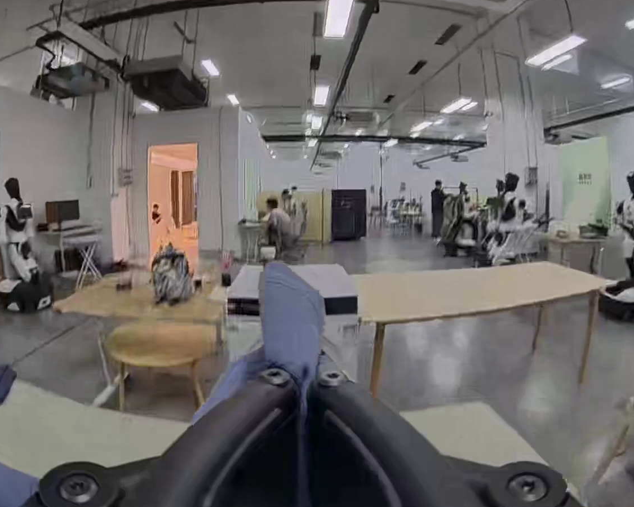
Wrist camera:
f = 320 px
The point at <43, 309> appears at a camera distance of 9.5 feet.
Comparing the point at <31, 183> and the point at <552, 268>, the more distant object is the point at <31, 183>.
The camera sees the point at <78, 96> at a depth of 15.2 feet.
Between the point at <67, 139> and the point at <486, 343>, the one more in the foreground is the point at <486, 343>.
The distance of the point at <43, 309> from the point at <31, 183> is about 7.8 feet.
Between the point at <78, 96> and the point at <486, 343>, the distance is 24.7 feet.
